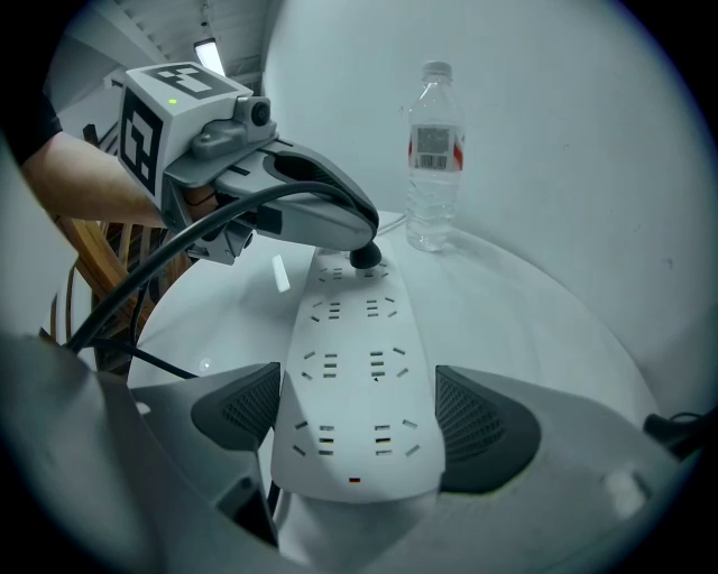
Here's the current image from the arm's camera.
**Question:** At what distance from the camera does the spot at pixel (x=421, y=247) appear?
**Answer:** 22.6 cm

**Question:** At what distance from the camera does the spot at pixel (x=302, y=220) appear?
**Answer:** 8.9 cm

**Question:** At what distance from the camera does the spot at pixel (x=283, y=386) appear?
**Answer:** 8.3 cm

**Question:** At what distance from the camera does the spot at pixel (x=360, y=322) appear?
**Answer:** 10.6 cm

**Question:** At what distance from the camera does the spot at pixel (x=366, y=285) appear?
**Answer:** 12.2 cm

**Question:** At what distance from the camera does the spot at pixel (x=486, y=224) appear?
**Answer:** 24.2 cm

